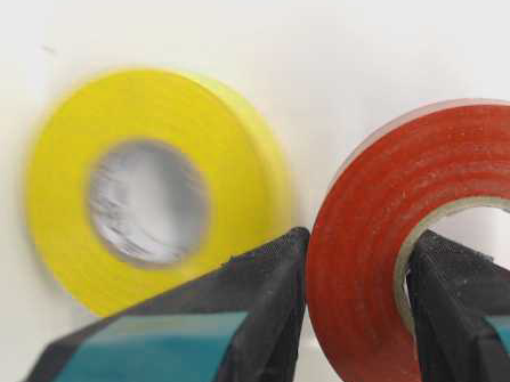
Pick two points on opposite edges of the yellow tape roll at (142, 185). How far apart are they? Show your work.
True size ≈ 7.4 cm
Edge pixels: (32, 235), (261, 121)
Size in the image = √((261 - 32)² + (235 - 121)²) = 256 px
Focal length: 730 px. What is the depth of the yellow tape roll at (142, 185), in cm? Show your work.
Depth = focal length × true size / size in the image = 730 × 7.4 / 256 = 21.1 cm
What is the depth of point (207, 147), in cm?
19.6
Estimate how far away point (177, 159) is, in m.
0.216
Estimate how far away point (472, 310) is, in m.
0.105
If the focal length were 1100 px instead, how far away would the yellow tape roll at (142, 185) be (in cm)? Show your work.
Depth = focal length × true size / size in the image = 1100 × 7.4 / 256 = 31.8 cm
